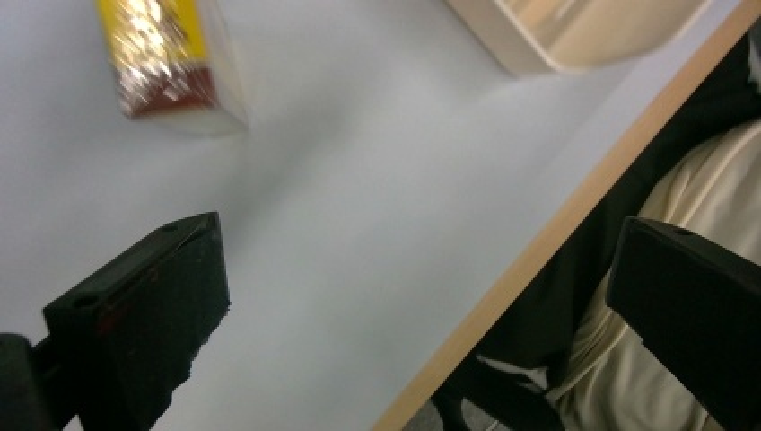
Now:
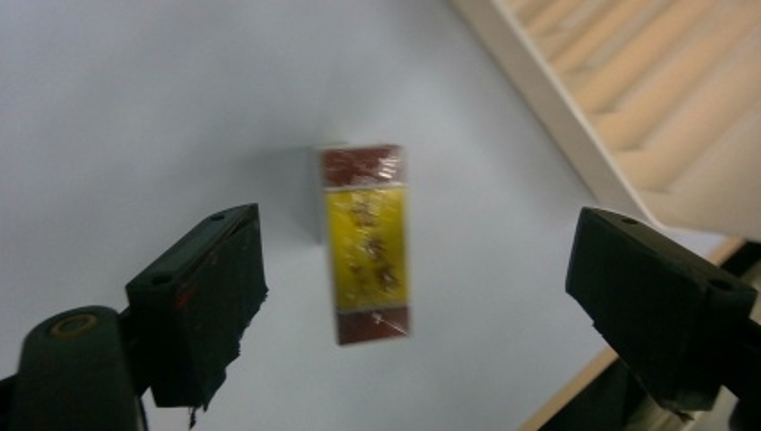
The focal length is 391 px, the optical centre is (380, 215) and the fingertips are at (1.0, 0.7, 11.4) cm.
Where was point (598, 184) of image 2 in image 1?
[499, 44]
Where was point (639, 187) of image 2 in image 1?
[541, 37]
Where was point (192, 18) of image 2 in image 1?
out of view
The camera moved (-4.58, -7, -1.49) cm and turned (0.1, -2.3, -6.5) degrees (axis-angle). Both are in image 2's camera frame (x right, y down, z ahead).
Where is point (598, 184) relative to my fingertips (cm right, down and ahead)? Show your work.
Match in image 1: (499, 44)
Lens distortion: small
Without the rotation = (499, 44) rotated by (-0.1, 2.3, 6.5) degrees = (535, 58)
Disparity in y = 58 - 184 = -126 px
Pixels from centre = 58 - 215 = -157 px
Depth = (focal length · move down - pixels from centre · move ahead) / disparity = (391 · (-7) - (-157) · (-1.49)) / (-126) = (-2737 - 233.93) / (-126) = -2970.93 / (-126) = 23.6 cm
Right of the camera = (x - centre x) · depth / focal length = (598 - 380) · 23.6 / 391 = 13.2 cm
Down from the camera = (y - centre y) · depth / focal length = (184 - 215) · 23.6 / 391 = -1.9 cm
Offset = (right, down, depth) - fingertips = (13.2, -1.9, 23.6) - (1.0, 0.7, 11.4) = (12.2, -2.6, 12.2) cm
Is that point where the fingertips would close? no
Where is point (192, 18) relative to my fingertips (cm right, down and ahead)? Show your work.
Match in image 1: out of view, so can't triangulate
Depth ≈ 20.3 cm
Right of the camera ≈ -9.9 cm
Down from the camera ≈ -10.3 cm
Offset = (right, down, depth) - fingertips = (-9.9, -10.3, 20.3) - (1.0, 0.7, 11.4) = (-10.9, -11.0, 8.9) cm
Is that point where the fingertips would close? no
